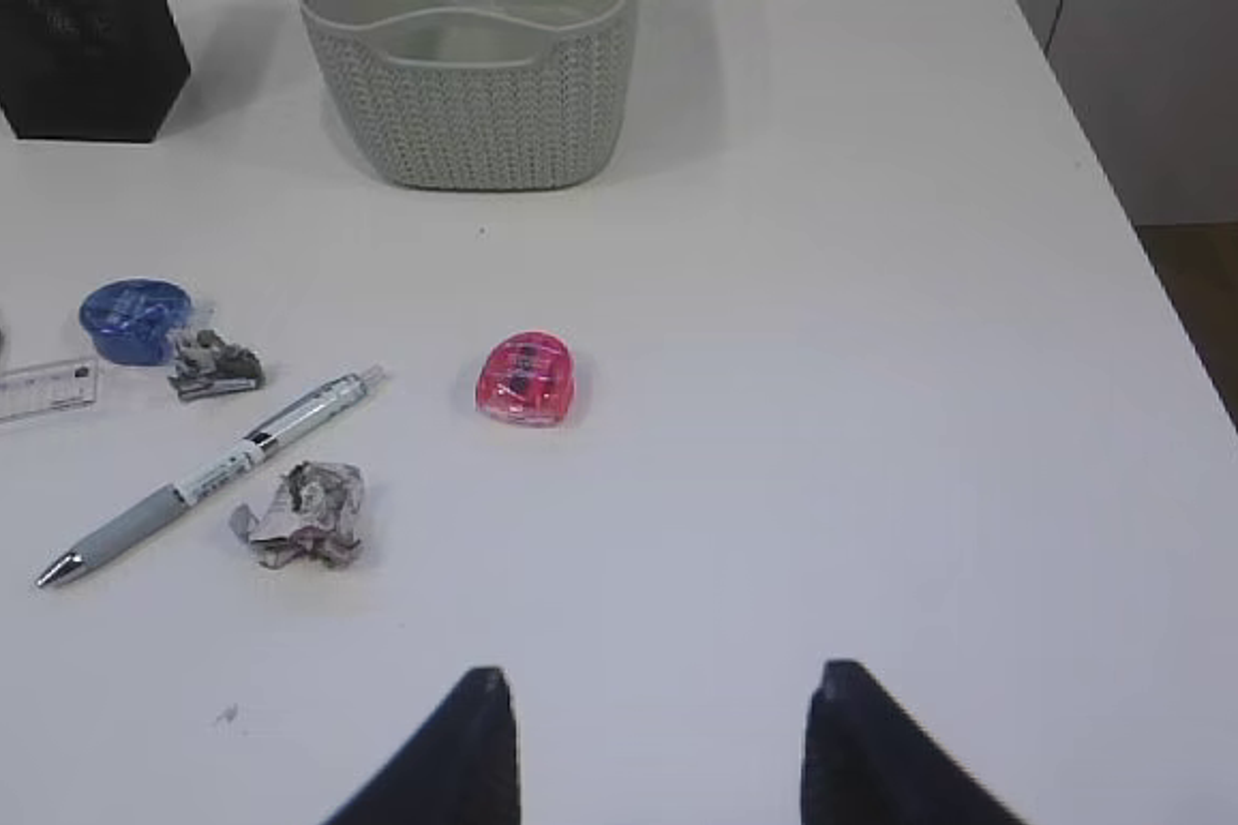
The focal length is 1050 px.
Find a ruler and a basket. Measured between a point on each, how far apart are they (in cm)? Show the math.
Ruler: at (65, 384), depth ≈ 43.1 cm
Basket: at (459, 95), depth ≈ 47.4 cm
Difference across the image ≈ 20.2 cm
Depth difference = 47.4 - 43.1 = 4.3 cm
Total distance = √(difference across the image² + depth difference²) = √(20.2² + 4.3²) = 20.7 cm
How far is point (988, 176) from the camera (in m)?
0.543
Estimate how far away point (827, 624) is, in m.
0.377
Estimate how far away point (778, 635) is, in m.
0.374
